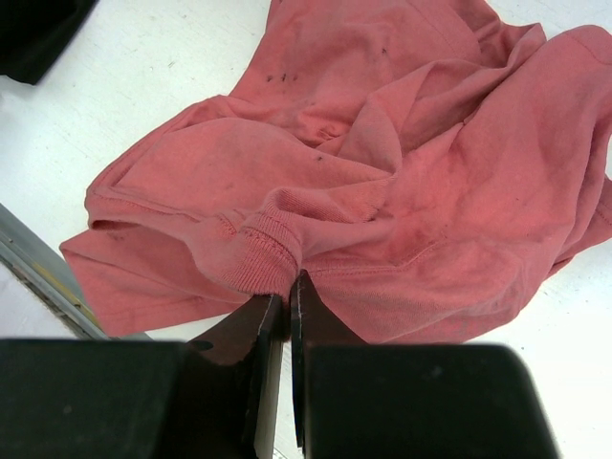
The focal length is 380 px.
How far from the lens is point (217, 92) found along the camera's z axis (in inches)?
12.89

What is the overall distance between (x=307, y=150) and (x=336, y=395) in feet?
0.718

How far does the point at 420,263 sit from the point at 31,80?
0.385 m

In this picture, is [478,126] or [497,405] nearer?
[497,405]

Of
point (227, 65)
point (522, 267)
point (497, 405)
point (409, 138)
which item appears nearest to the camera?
point (497, 405)

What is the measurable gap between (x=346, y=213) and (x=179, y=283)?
158 millimetres

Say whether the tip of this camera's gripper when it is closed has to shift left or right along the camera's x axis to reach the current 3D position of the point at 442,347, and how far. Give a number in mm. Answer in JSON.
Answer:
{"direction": "right", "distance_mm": 19}

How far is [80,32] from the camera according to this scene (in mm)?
350

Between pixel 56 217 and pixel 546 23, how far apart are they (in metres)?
0.448

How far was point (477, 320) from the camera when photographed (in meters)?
0.248

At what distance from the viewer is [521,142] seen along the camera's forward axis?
0.772ft

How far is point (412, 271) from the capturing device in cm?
22.8

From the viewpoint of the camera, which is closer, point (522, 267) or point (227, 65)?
point (522, 267)

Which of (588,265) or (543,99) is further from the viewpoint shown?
(588,265)

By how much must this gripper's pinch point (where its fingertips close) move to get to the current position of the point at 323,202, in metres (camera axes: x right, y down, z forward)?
(0.016, -0.034, 0.051)

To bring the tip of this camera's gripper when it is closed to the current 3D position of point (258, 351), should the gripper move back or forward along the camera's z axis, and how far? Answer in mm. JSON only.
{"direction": "back", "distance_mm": 77}

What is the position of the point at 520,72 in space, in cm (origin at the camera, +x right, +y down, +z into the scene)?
(13.7, -10.4, 23.7)

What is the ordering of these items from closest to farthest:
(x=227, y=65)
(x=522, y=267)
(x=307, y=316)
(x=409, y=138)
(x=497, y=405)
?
1. (x=497, y=405)
2. (x=307, y=316)
3. (x=522, y=267)
4. (x=409, y=138)
5. (x=227, y=65)

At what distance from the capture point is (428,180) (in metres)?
0.241

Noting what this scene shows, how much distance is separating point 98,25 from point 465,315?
403 millimetres

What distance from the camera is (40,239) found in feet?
1.150

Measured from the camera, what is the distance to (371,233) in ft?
0.722

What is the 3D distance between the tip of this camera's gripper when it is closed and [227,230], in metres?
0.039

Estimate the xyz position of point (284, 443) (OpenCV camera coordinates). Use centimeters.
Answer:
(-0.6, 6.0, 10.8)

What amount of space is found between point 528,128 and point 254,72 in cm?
20.9

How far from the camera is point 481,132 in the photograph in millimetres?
236

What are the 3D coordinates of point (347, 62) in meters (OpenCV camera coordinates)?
(0.029, -0.122, 0.263)
